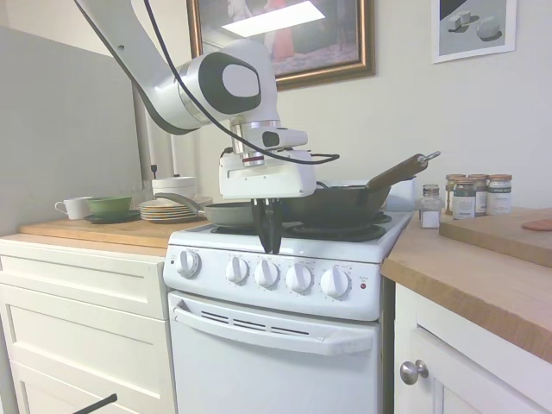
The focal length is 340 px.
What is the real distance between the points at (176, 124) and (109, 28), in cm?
15.1
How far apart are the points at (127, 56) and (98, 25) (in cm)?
4.9
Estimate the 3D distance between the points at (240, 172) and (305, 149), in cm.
13.2
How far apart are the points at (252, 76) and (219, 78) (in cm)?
6.0
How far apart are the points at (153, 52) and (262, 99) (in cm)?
17.9
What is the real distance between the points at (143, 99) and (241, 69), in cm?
16.9
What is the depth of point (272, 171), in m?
0.56
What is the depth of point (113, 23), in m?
0.46
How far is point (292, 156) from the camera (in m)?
0.52
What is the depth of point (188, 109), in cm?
49.6
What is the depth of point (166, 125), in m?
0.55
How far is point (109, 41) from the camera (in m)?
0.48
